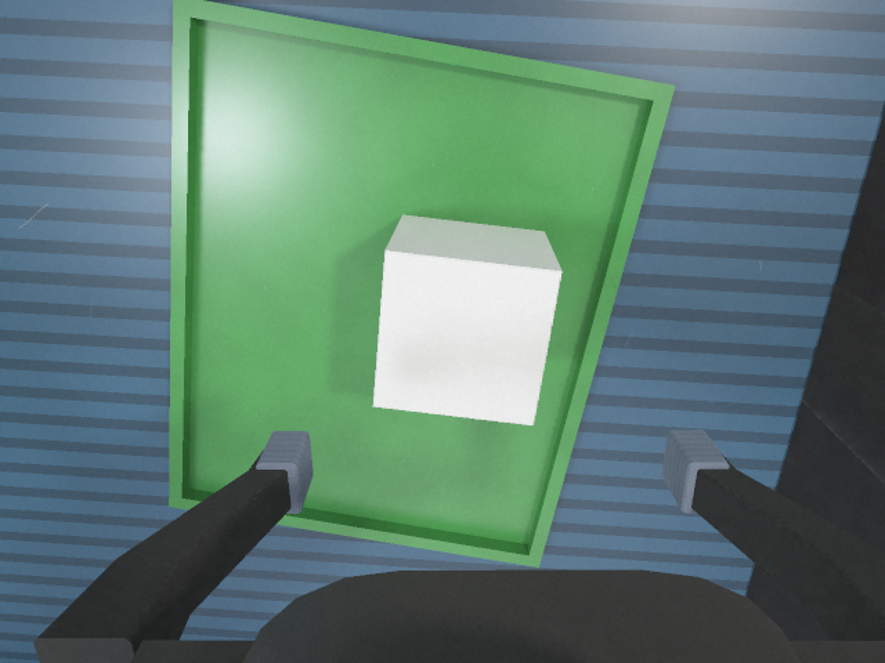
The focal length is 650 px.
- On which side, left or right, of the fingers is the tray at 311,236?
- left
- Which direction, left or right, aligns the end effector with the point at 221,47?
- left
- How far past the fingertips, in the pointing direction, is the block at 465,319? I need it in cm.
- 5.0 cm
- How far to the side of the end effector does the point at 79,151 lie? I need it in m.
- left: 0.151 m
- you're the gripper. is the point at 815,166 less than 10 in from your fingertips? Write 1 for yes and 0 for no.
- 1
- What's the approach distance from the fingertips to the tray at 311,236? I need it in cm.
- 10.7 cm
